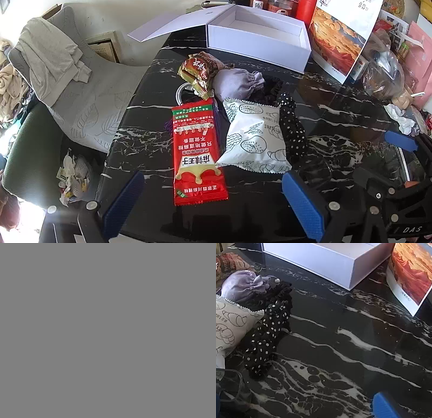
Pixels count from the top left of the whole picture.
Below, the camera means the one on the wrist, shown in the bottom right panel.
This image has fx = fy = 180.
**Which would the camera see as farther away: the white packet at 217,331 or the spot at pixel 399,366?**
the spot at pixel 399,366

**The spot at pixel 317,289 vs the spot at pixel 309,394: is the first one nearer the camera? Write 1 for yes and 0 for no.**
0

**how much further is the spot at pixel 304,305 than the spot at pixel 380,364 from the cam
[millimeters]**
51 millimeters

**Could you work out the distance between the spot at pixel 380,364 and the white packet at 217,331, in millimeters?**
197 millimeters

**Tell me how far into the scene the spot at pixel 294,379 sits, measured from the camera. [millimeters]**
197 millimeters

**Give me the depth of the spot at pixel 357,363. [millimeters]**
219 millimeters

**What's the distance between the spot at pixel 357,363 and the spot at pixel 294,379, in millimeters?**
78 millimeters

